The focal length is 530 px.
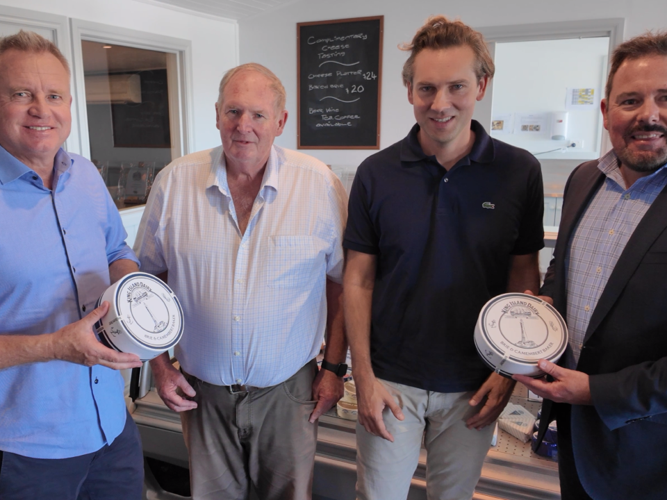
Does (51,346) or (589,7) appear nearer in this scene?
(51,346)

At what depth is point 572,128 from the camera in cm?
577

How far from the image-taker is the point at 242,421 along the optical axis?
1.50 metres

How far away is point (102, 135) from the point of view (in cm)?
343

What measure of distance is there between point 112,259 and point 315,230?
565mm

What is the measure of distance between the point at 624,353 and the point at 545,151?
5215mm

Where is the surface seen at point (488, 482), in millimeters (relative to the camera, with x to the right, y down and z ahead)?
(462, 694, 1576)

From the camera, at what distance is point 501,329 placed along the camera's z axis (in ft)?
4.02

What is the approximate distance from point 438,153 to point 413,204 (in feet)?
0.49

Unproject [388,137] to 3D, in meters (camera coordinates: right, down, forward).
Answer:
(0.41, -0.84, 3.95)

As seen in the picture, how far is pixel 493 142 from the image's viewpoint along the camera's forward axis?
1.42 m

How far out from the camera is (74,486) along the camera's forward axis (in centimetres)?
128

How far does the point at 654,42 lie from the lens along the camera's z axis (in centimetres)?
113

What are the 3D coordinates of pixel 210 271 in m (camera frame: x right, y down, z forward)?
(-0.33, 0.06, 1.45)

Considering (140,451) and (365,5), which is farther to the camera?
(365,5)

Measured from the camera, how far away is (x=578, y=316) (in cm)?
124

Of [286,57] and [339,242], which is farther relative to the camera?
[286,57]

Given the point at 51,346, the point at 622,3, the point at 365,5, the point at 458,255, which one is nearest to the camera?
the point at 51,346

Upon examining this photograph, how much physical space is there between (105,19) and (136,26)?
0.88ft

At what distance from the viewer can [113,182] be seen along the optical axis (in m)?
3.57

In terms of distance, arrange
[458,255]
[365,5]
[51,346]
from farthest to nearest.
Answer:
[365,5], [458,255], [51,346]

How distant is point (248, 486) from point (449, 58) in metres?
1.37

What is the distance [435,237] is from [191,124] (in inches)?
120
